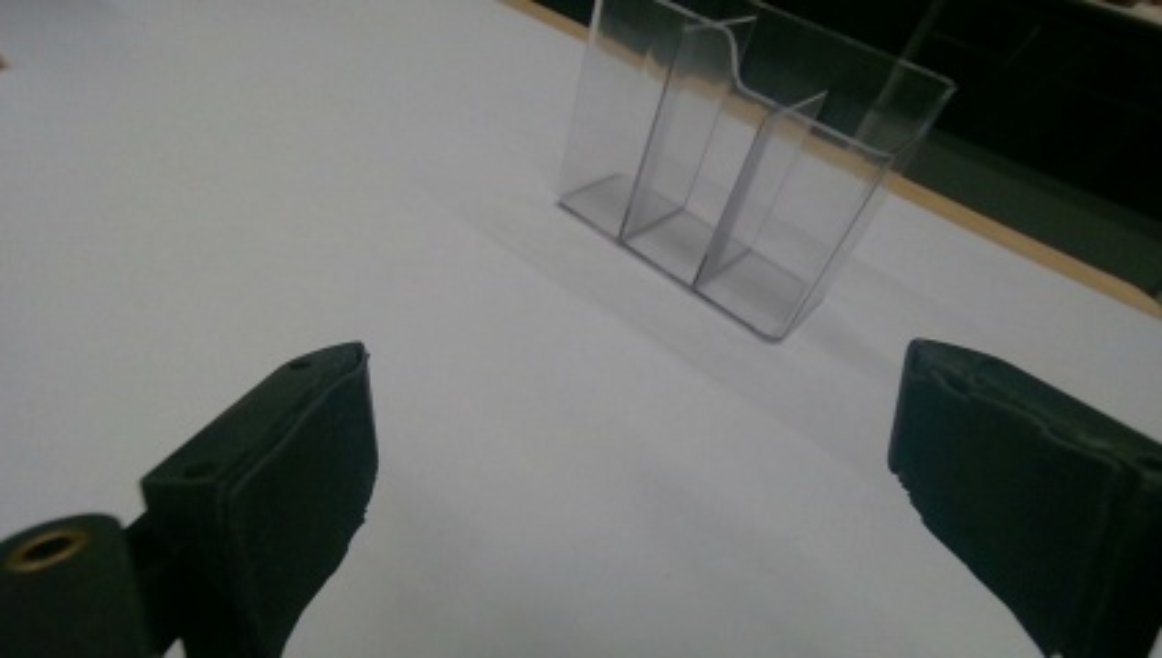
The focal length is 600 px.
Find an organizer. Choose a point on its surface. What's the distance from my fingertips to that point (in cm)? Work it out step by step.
Where the fingertips would meet: at (627, 363), depth ~ 11.2 cm
Organizer: at (749, 116), depth ~ 21.1 cm
Forward = object depth - fingertip depth = 21.1 - 11.2 = 9.9 cm
Right of the fingertips ~ 5.1 cm
Down from the fingertips ~ -8.2 cm
Distance = sqrt(forward**2 + right**2 + down**2) = sqrt(9.9**2 + 5.1**2 + (-8.2)**2) = 13.8 cm
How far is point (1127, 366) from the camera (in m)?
0.298
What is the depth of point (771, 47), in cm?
25.1
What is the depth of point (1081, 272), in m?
0.409
